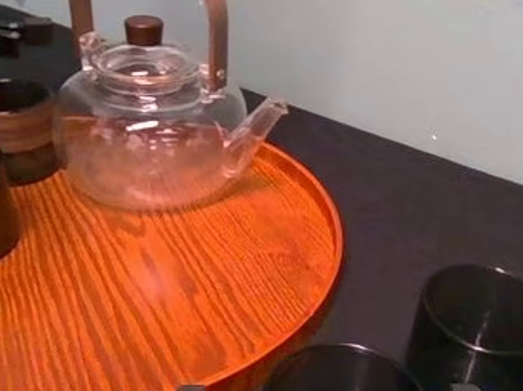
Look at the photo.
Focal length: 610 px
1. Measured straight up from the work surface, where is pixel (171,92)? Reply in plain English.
It's 0.08 meters up.
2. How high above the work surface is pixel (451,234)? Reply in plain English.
Its height is 0.00 meters.
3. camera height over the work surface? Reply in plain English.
It's 0.24 meters up.
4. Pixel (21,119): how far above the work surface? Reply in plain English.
Its height is 0.06 meters.
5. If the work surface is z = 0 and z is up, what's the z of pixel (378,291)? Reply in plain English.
Its height is 0.00 meters.
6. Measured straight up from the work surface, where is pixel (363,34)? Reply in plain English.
Its height is 0.09 meters.
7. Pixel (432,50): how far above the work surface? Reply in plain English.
It's 0.09 meters up.
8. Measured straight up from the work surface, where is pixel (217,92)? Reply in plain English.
It's 0.08 meters up.
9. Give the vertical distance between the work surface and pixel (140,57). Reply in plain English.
Its height is 0.10 meters.
